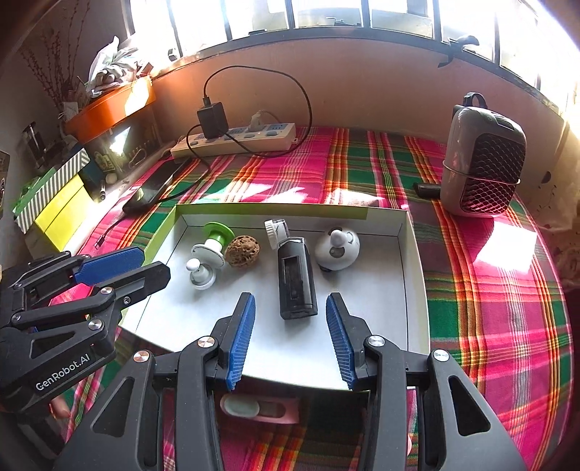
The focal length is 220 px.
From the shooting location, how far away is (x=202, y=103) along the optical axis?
43.1cm

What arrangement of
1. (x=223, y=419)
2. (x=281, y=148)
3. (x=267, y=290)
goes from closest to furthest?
(x=223, y=419)
(x=267, y=290)
(x=281, y=148)

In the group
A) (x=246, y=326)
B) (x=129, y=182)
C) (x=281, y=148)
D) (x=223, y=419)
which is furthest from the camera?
(x=129, y=182)

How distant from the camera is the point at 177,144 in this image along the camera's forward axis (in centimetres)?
41.1

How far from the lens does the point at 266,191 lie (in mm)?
280

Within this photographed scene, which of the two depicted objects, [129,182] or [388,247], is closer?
[388,247]

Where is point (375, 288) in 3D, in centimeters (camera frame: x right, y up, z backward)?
(7.2, -3.8, -17.3)

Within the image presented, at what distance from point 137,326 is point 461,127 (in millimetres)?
373

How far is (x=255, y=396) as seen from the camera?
11.5 cm

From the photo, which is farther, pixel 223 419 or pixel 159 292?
pixel 159 292

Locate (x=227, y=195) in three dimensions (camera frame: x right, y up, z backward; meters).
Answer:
(-0.081, 0.063, -0.284)

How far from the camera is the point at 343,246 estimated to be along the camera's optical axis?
17.8 cm

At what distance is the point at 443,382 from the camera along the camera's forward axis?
0.164 ft

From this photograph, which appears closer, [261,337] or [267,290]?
[261,337]

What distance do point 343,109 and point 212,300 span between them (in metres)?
0.41

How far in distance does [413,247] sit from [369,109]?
34.3cm

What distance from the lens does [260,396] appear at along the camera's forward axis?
114mm

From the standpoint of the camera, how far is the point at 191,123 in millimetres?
475

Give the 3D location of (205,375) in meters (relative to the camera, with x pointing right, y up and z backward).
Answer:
(-0.029, -0.046, -0.064)

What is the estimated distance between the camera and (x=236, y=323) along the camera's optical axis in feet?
0.30

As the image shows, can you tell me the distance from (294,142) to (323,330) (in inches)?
12.66

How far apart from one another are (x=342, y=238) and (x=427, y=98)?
1.225 ft

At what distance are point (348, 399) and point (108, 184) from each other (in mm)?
635
